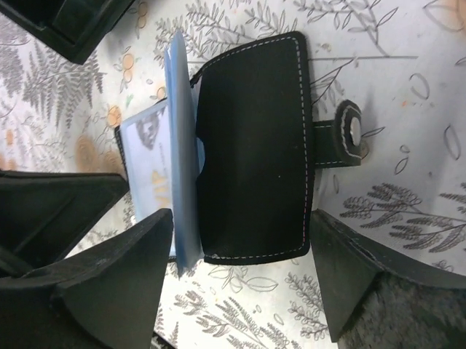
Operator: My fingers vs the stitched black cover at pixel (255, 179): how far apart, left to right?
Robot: 0.7 cm to the right
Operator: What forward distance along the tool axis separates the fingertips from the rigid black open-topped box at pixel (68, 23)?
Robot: ~11.2 cm
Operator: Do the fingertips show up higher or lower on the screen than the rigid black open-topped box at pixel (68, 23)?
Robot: lower
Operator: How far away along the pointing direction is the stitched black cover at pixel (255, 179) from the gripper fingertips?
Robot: ~1.4 cm
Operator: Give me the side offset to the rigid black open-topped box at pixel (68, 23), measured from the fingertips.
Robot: 10.5 cm to the left
